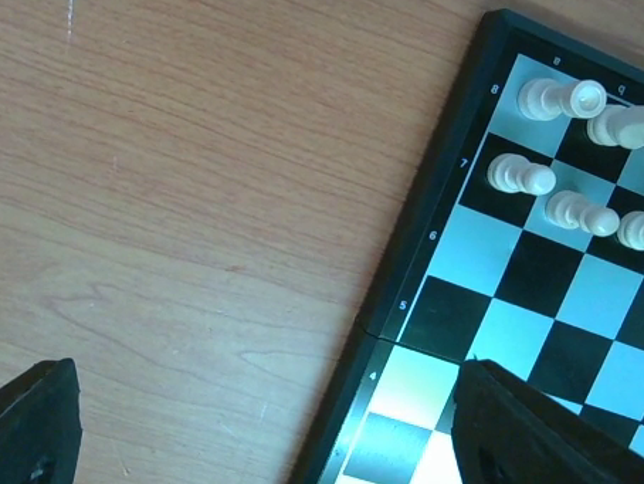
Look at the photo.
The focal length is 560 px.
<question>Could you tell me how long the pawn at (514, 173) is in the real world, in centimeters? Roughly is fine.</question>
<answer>about 3 cm</answer>
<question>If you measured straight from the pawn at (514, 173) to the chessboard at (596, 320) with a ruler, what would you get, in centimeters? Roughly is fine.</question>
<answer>about 9 cm</answer>
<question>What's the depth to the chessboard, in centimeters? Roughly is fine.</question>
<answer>about 24 cm</answer>
